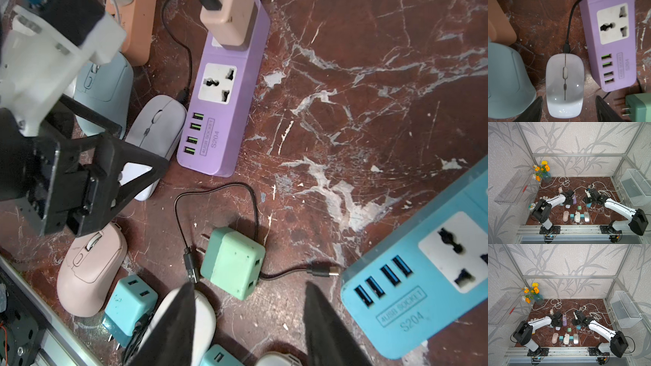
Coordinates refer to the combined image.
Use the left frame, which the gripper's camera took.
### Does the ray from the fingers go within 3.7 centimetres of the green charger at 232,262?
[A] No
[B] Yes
A

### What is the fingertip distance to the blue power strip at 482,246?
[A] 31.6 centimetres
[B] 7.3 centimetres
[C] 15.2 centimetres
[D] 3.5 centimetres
C

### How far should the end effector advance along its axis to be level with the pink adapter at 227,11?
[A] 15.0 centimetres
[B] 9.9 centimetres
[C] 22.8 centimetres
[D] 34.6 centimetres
A

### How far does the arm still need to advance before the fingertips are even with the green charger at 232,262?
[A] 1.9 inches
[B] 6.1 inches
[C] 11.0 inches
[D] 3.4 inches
D

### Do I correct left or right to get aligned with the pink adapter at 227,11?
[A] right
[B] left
B

